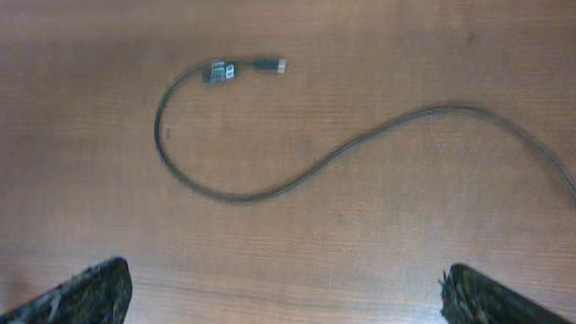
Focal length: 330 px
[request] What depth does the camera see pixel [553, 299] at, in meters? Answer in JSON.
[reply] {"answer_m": 0.273}
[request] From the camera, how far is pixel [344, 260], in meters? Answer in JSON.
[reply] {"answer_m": 0.296}
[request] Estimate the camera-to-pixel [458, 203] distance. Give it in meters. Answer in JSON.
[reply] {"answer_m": 0.289}
